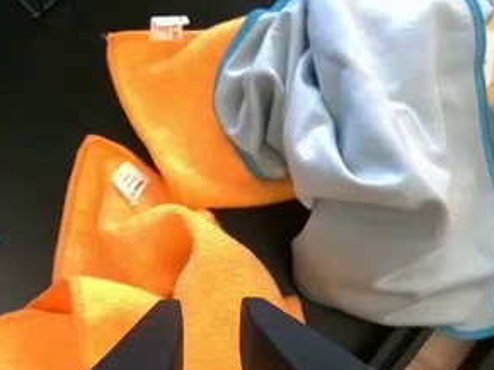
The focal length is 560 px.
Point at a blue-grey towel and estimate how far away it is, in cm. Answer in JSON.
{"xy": [396, 135], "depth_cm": 26.1}
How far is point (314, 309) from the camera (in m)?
0.34
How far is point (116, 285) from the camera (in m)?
0.29
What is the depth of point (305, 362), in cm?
7.7
